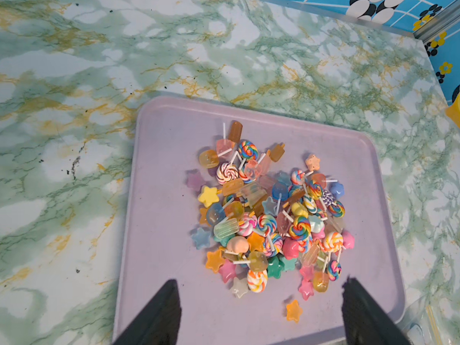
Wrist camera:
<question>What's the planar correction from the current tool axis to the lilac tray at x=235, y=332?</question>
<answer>left by 2.3 centimetres, down by 20.5 centimetres</answer>
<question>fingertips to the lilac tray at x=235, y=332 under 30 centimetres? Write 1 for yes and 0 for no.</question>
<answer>1</answer>
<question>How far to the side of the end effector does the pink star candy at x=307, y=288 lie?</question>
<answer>right by 6.4 centimetres</answer>
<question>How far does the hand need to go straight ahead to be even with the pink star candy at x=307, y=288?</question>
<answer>15.6 centimetres</answer>
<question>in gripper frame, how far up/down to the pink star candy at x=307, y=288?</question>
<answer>down by 21.1 centimetres</answer>
